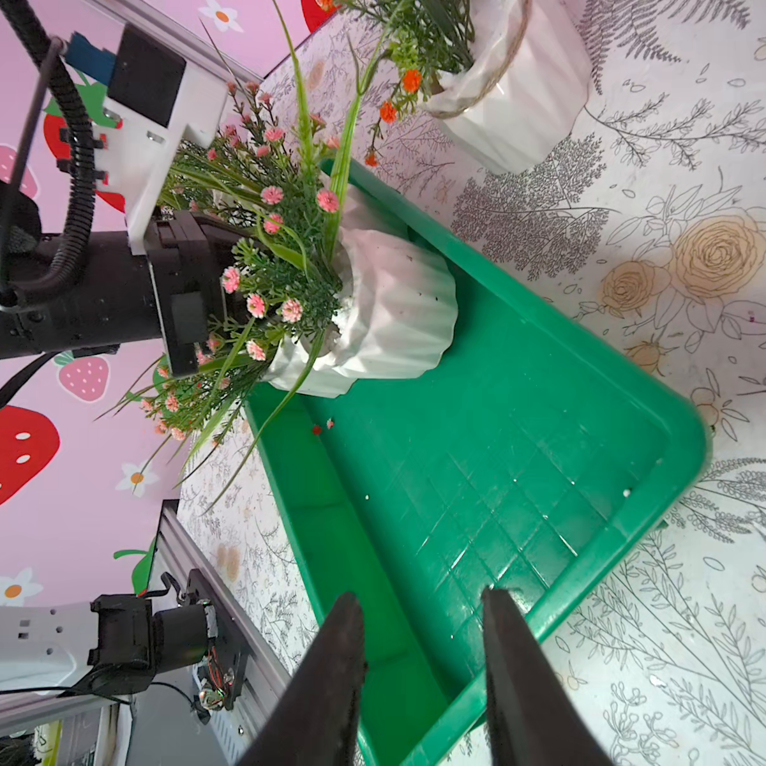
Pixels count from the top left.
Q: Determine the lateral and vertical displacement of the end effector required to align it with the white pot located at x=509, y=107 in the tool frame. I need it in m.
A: 0.050 m right; 0.106 m up
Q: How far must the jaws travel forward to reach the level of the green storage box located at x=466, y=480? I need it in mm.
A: 171 mm
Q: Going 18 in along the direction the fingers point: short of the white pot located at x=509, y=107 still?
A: No
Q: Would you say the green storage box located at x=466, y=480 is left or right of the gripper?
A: Right
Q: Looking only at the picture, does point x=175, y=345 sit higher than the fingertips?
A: Yes
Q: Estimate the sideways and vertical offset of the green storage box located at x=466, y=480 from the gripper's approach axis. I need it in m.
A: 0.031 m right; 0.103 m down
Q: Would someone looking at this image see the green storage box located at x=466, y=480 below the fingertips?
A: No
